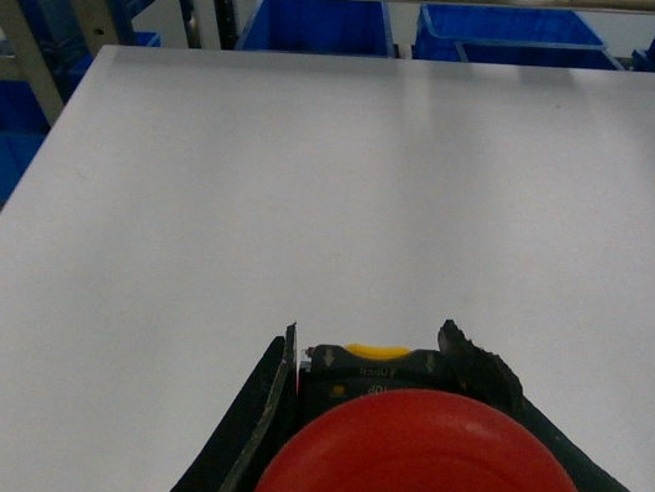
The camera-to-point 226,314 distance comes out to 33.7 cm.
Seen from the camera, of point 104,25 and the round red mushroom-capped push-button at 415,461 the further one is point 104,25.
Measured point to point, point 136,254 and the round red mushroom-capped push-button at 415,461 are 34.4 cm apart.
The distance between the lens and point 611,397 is 31.0 cm.
